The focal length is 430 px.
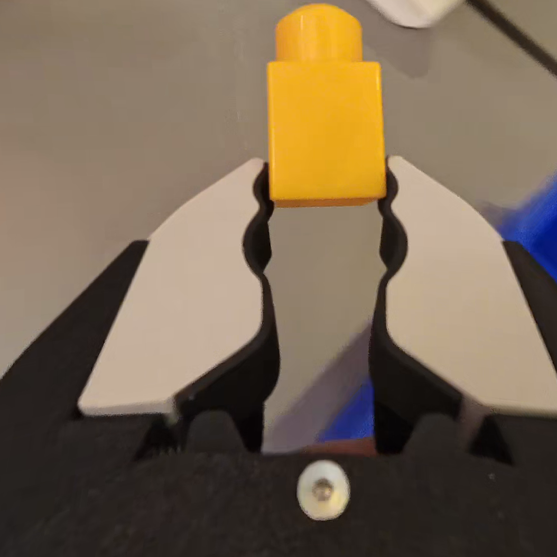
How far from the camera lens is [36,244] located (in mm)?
296

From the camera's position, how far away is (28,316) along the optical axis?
0.948 ft

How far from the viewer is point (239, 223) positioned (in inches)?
3.87

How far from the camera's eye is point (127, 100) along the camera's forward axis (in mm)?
320

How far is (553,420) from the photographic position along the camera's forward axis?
6.1 centimetres

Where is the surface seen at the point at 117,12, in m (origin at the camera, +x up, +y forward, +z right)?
(0.221, 0.331, -0.132)

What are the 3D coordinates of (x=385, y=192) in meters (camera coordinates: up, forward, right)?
(0.024, 0.111, 0.030)

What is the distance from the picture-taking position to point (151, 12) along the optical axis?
0.336m

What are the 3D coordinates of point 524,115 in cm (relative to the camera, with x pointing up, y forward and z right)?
(16.0, 36.7, 24.2)

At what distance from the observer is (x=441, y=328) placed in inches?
2.89

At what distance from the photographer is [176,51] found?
0.332 meters

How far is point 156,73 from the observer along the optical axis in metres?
0.327
